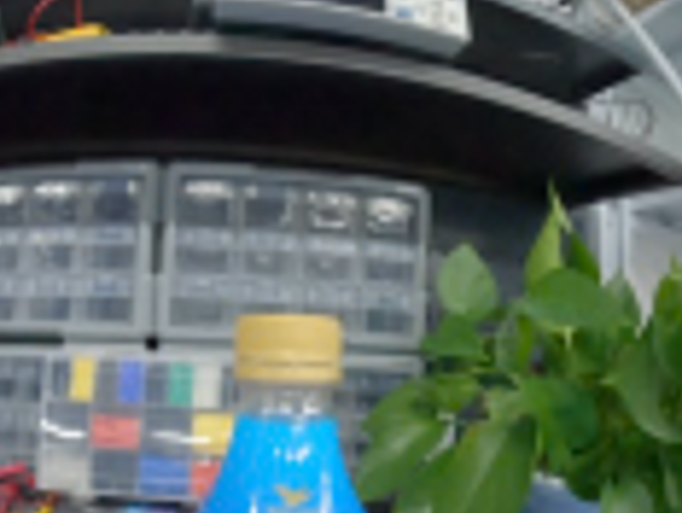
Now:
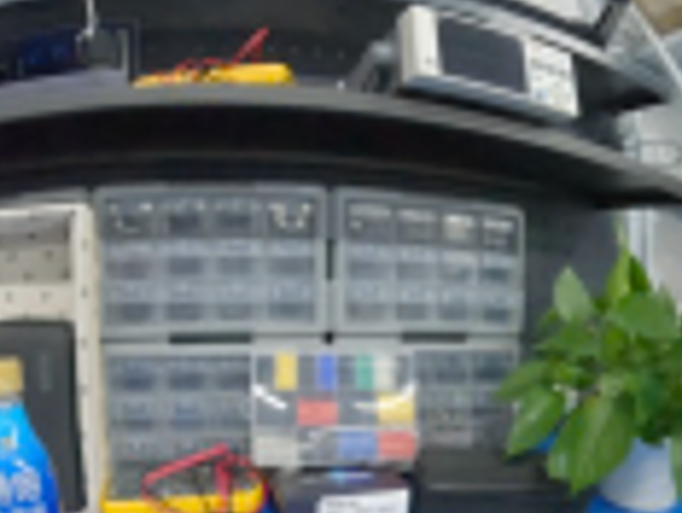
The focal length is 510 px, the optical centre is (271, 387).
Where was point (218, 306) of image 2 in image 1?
[28, 302]
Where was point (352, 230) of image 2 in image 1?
[185, 211]
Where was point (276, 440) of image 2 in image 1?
[66, 460]
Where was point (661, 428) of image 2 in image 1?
[606, 475]
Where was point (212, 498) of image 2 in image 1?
out of view
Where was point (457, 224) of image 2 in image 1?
[331, 205]
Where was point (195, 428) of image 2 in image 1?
[3, 441]
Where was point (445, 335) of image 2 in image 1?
hidden
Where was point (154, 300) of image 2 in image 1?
out of view
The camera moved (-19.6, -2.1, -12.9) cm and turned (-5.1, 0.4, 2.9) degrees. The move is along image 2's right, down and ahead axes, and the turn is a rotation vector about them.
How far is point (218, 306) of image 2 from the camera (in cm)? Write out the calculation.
Match in image 1: (28, 302)
Lens distortion: too large to triangulate
Depth ≈ 60.1 cm
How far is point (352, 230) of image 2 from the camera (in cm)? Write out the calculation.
Match in image 1: (185, 211)
Lens distortion: too large to triangulate
Depth ≈ 59.3 cm
